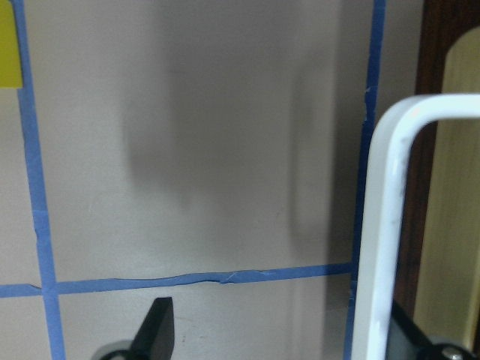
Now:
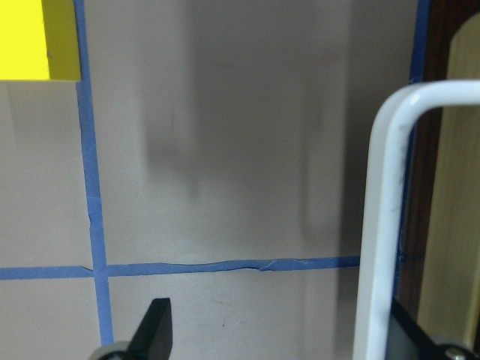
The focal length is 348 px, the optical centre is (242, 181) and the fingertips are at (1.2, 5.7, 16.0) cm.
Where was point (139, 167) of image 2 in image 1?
[88, 179]
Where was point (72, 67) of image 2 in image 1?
[11, 73]
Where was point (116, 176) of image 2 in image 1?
[64, 188]
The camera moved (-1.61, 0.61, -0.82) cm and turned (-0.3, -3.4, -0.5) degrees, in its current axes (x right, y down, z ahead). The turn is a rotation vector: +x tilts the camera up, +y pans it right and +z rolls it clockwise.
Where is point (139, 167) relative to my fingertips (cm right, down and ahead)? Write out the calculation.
Match in image 1: (88, 179)
Lens distortion: small
Corrected for the turn = (88, 179) rotated by (0.3, 3.4, 0.5) degrees = (112, 176)
Disparity in x = 112 − 139 = -27 px
Pixels from centre = 112 − 242 = -130 px
Depth = (focal length × move right − pixels from centre × move ahead) ÷ disparity = (348 × (-1.61) − (-130) × (-0.82)) ÷ (-27) = (-560.28 − 106.6) ÷ (-27) = -666.88 ÷ (-27) = 24.7 cm
Right of the camera = (x − centre x) × depth ÷ focal length = (139 − 242) × 24.7 ÷ 348 = -7.3 cm
Down from the camera = (y − centre y) × depth ÷ focal length = (167 − 181) × 24.7 ÷ 348 = -1.0 cm
Offset = (right, down, depth) − fingertips = (-7.3, -1.0, 24.7) − (1.2, 5.7, 16.0) = (-8.5, -6.7, 8.7) cm
Would the fingertips close on that exact spot? no
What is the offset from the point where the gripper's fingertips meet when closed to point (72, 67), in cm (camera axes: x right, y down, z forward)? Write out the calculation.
Match in image 1: (11, 73)
Lens distortion: small
Corrected for the turn = (11, 73) rotated by (0.3, 3.4, 0.5) degrees = (40, 73)
Disparity in x = 40 − 72 = -32 px
Pixels from centre = 40 − 242 = -202 px
Depth = (focal length × move right − pixels from centre × move ahead) ÷ disparity = (348 × (-1.61) − (-202) × (-0.82)) ÷ (-32) = (-560.28 − 165.64) ÷ (-32) = -725.92 ÷ (-32) = 22.7 cm
Right of the camera = (x − centre x) × depth ÷ focal length = (72 − 242) × 22.7 ÷ 348 = -11.1 cm
Down from the camera = (y − centre y) × depth ÷ focal length = (67 − 181) × 22.7 ÷ 348 = -7.4 cm
Offset = (right, down, depth) − fingertips = (-11.1, -7.4, 22.7) − (1.2, 5.7, 16.0) = (-12.3, -13.1, 6.7) cm
Would the fingertips close on that exact spot? no
